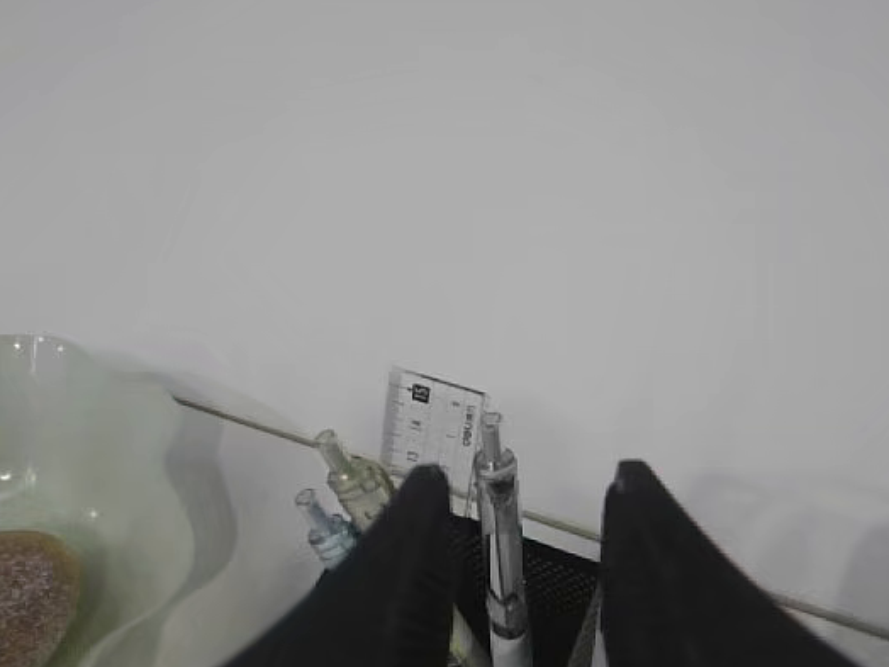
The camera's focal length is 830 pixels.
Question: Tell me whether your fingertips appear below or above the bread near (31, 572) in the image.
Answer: Above.

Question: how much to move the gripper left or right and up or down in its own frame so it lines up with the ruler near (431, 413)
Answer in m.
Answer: left by 0.024; down by 0.049

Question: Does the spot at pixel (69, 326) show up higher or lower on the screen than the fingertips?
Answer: Higher.

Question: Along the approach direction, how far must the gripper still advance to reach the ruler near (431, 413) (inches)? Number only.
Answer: 4.0

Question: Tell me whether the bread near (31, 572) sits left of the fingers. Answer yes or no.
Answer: Yes.

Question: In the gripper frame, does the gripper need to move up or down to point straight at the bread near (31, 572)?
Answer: down

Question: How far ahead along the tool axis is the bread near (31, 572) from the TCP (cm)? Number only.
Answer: 13.8

